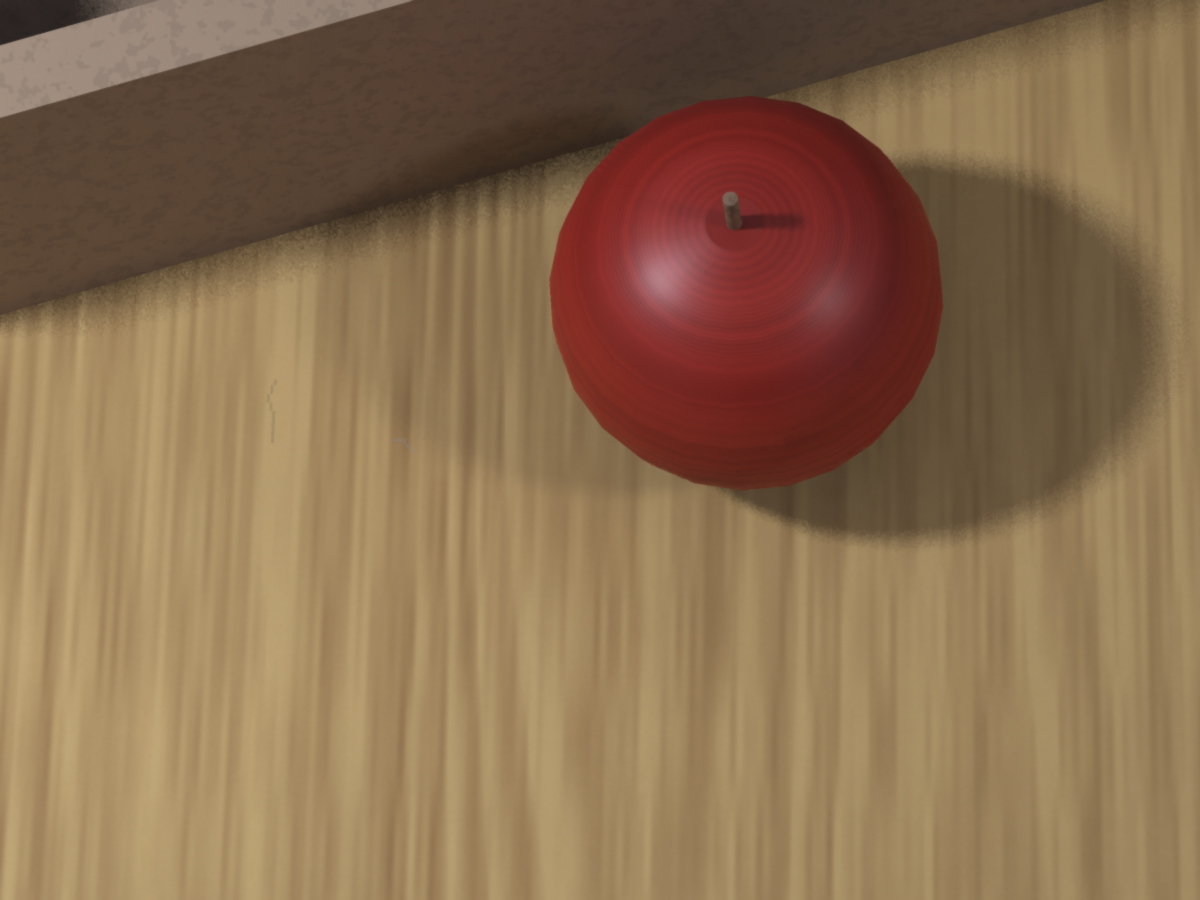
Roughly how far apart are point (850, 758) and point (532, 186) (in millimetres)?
121

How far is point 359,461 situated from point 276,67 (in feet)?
0.262

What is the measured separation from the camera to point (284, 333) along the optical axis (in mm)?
820

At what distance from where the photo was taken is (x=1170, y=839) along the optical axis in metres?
0.774

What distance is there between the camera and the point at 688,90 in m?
0.816

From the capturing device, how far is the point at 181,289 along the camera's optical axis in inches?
32.47

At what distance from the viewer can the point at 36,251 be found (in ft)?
2.645

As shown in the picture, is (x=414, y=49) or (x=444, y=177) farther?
(x=444, y=177)

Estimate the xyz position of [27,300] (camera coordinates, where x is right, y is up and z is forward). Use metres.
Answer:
(-0.102, 0.027, 0.824)

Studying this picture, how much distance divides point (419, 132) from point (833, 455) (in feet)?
0.314

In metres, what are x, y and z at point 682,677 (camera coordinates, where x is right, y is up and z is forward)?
(0.014, -0.039, 0.791)

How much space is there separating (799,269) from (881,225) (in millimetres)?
18

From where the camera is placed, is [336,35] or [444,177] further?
[444,177]

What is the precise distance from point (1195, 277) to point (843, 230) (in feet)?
0.273

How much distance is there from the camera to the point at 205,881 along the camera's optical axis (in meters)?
0.787

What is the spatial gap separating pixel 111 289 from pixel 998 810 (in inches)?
7.27

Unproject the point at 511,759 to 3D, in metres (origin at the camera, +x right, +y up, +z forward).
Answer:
(-0.015, -0.053, 0.789)

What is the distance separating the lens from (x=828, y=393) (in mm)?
757

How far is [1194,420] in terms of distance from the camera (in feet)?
2.620

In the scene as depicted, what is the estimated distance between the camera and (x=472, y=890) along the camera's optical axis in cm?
78.2

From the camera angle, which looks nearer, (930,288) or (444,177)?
(930,288)
